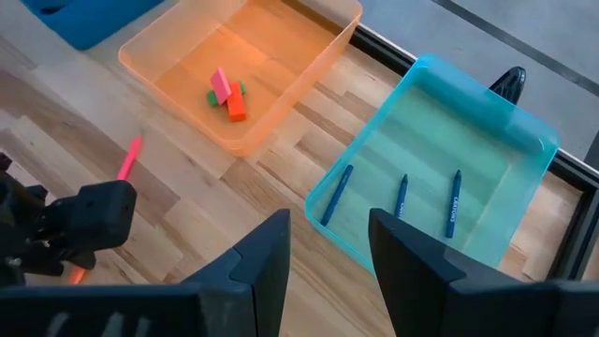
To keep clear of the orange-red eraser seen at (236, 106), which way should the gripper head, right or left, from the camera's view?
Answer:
right
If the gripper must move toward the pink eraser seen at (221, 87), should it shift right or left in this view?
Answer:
left
